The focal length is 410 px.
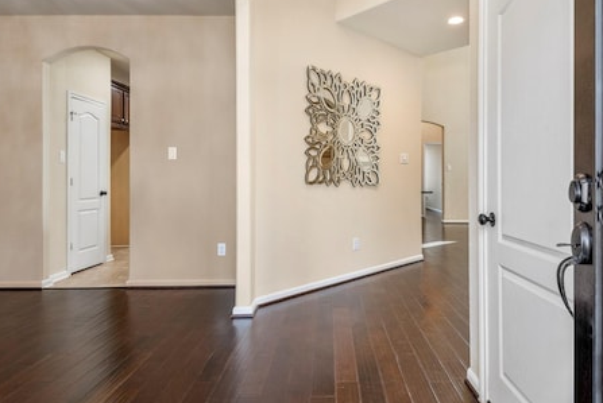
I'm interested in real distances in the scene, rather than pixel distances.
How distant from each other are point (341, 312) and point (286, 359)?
0.88m

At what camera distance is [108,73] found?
507cm

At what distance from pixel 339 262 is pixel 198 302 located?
132cm

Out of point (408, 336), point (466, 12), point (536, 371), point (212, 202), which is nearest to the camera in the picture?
point (536, 371)

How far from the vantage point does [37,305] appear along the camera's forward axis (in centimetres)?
360

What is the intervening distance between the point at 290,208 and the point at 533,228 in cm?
237

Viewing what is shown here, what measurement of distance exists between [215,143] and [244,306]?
1.63 metres

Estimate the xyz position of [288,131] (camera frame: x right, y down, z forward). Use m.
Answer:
(-0.11, -0.61, 3.49)

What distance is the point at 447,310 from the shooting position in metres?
3.14

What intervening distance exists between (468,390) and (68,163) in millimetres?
4336

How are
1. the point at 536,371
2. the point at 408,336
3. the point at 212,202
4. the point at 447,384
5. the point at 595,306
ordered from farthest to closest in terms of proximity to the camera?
the point at 212,202
the point at 408,336
the point at 447,384
the point at 536,371
the point at 595,306

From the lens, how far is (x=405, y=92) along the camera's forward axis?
15.1ft

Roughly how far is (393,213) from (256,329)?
2.30 meters

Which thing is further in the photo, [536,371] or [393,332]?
[393,332]

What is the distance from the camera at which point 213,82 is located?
391cm

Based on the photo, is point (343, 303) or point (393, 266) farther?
point (393, 266)

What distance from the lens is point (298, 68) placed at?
11.5 feet

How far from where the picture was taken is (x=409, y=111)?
4.68m

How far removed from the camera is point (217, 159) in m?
3.96

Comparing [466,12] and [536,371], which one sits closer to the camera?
[536,371]

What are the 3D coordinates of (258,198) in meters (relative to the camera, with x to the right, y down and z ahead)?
(-0.34, -0.03, 3.31)

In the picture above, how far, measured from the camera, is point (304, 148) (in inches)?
142

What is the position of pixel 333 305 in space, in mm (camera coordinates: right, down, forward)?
(271, 829, 3330)
